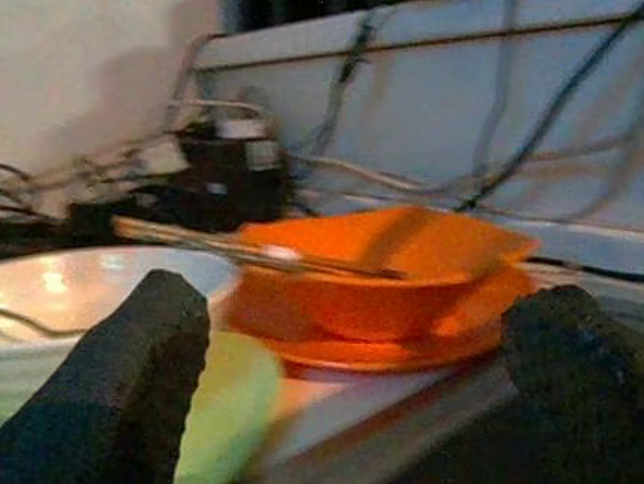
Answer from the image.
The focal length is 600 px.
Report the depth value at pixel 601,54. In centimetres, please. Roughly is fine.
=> 38 centimetres
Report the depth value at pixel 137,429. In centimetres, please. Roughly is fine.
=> 7 centimetres
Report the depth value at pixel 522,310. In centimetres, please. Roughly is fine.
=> 10 centimetres
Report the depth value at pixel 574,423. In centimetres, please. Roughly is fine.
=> 8 centimetres
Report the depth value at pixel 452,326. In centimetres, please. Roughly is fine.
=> 36 centimetres
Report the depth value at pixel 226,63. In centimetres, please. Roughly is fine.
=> 78 centimetres
